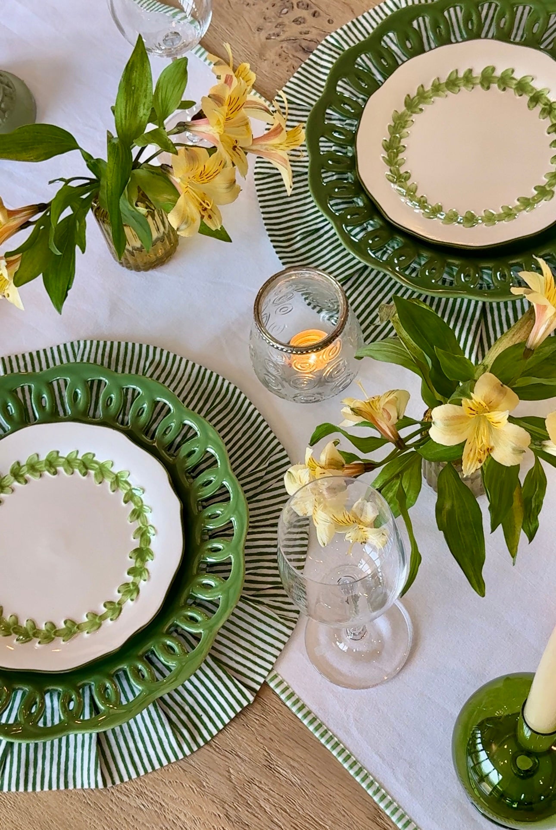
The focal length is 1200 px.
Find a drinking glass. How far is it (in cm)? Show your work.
Position in the image: (346, 583)
Edges: (321, 479), (369, 686)
Span in pixels = sqrt((369 - 321)^2 + (686 - 479)^2) = 212 px
Real span: about 14.8 cm
Distance = focal length * real span / span in pixels = 1200 * 14.8 / 212 = 83.8 cm
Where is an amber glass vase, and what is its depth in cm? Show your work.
Position in the image: (134, 242)
Edges: (95, 218), (175, 251)
Span in pixels = sqrt((175 - 95)^2 + (251 - 218)^2) = 87 px
Real span: about 7.2 cm
Distance = focal length * real span / span in pixels = 1200 * 7.2 / 87 = 99.3 cm
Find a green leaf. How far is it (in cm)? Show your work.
Position in the image: (462, 525)
Edges: (445, 466), (480, 595)
Span in pixels = sqrt((480 - 445)^2 + (595 - 466)^2) = 134 px
Real span: about 8.8 cm
Distance = focal length * real span / span in pixels = 1200 * 8.8 / 134 = 78.8 cm
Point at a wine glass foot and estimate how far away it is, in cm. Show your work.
Position in the image: (361, 649)
Edges: (310, 661), (411, 638)
Span in pixels = sqrt((411 - 310)^2 + (661 - 638)^2) = 104 px
Real span: about 7.7 cm
Distance = focal length * real span / span in pixels = 1200 * 7.7 / 104 = 88.8 cm
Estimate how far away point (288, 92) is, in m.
1.075
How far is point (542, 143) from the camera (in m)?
0.969
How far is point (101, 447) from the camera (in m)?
0.929
